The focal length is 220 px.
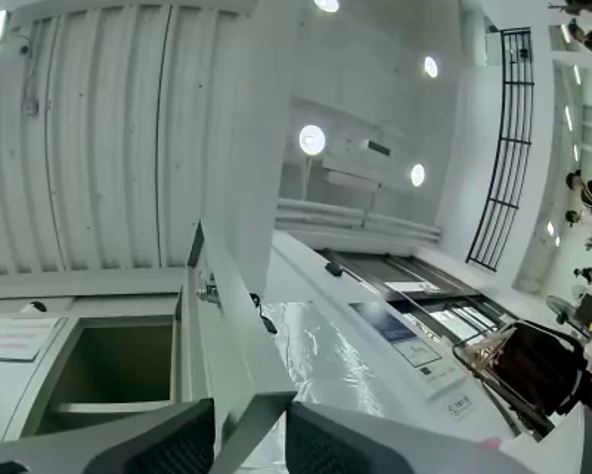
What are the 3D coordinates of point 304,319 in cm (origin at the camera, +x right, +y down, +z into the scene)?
(3.6, 27.0, 70.9)

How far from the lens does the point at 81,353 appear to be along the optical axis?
32.5cm

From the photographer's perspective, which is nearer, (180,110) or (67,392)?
(67,392)

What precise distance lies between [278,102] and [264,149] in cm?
30.7

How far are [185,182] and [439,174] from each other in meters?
6.698

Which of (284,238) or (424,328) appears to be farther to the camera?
(284,238)

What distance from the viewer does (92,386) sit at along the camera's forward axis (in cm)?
32.9

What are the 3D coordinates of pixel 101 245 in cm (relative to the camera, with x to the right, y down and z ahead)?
(-134.3, -0.6, 120.2)

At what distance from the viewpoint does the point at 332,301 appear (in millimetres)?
1710

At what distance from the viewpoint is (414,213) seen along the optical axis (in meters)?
6.103

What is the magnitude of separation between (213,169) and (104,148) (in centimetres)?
73.9

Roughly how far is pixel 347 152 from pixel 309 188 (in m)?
1.136

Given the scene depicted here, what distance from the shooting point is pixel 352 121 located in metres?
4.744

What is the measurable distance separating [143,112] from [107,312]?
1304mm

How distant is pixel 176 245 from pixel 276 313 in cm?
111.9

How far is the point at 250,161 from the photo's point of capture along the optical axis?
132.9cm

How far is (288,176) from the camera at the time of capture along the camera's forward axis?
458.3cm

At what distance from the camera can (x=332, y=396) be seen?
16.47 inches

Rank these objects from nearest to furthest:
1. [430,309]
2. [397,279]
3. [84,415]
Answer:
[84,415] < [430,309] < [397,279]

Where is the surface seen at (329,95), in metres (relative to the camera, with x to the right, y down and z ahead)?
(0.749, -2.807, 4.340)

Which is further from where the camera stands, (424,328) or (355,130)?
(355,130)

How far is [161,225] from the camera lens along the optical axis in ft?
4.524

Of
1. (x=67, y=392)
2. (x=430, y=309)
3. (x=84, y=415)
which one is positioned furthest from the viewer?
(x=430, y=309)
